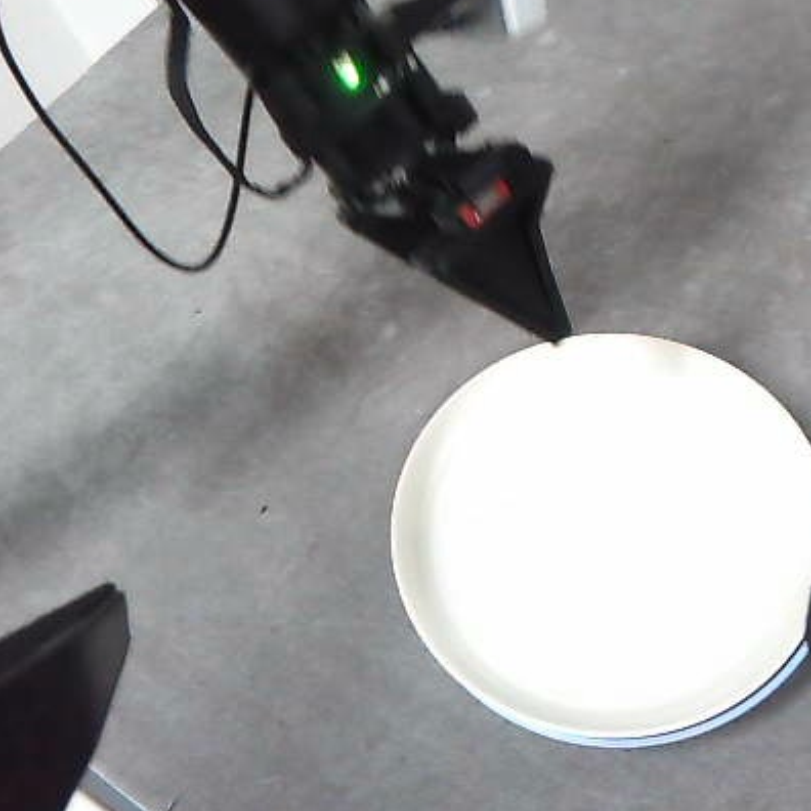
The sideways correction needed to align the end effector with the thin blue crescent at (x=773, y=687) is 5.0 inches to the right.
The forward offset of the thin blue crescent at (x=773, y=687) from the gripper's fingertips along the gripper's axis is 8.3 inches.
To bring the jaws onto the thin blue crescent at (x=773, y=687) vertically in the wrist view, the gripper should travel 7.2 inches down.
